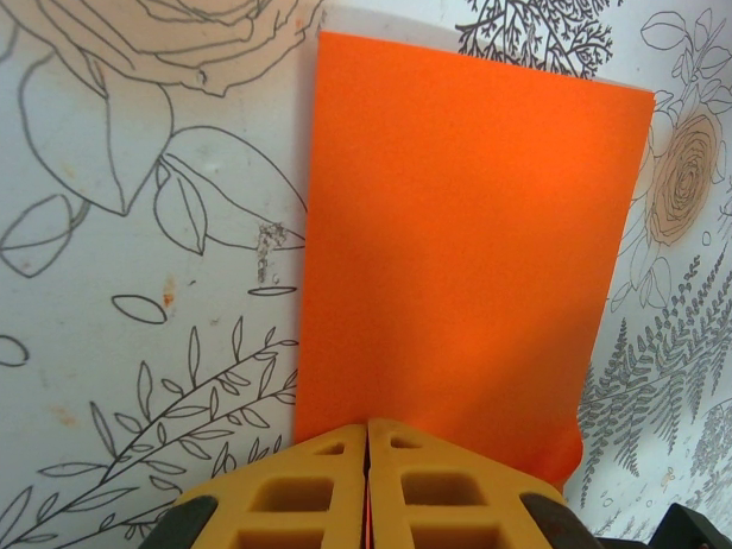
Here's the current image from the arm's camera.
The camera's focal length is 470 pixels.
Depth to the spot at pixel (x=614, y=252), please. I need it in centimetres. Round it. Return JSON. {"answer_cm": 13}
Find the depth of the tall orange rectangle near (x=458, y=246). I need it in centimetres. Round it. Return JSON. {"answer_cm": 9}
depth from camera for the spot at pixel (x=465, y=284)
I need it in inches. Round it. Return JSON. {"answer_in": 4}
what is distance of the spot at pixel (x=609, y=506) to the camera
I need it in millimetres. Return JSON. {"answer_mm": 191}
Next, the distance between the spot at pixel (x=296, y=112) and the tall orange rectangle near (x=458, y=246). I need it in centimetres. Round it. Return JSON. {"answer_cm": 4}
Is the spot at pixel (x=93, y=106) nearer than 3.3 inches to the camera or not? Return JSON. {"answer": true}
